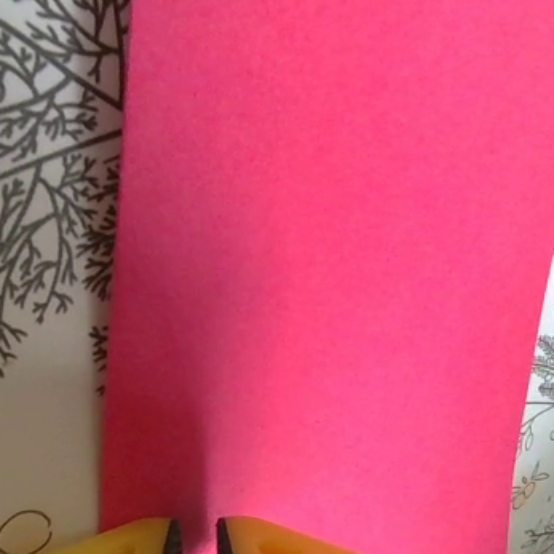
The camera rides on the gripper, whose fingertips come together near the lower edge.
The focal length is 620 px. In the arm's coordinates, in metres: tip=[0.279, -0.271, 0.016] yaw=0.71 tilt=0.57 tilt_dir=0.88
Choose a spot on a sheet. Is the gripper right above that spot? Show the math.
Sheet: at (339, 219)
Spot straight below the gripper: (192, 537)
Offset right in the image ≈ 0.025 m
Offset up in the image ≈ 0.046 m
Image right, in the arm's axes = (cos(yaw), sin(yaw)) = (cos(0.71), sin(0.71)) = (0.758, 0.652)
Image up, in the arm's axes = (-sin(yaw), cos(yaw)) = (-0.652, 0.758)
Move = offset right × image right + offset up × image up = 0.025 × (0.758, 0.652) + 0.046 × (-0.652, 0.758) = (-0.011, 0.051) m
Goal = tip + move = (0.279, -0.271) + (-0.011, 0.051) = (0.268, -0.220) m
Distance to move = √((-0.011)² + 0.051²) = 0.052 m
Lined up (within 0.02 m)? 0.052 ≥ 0.02, so no
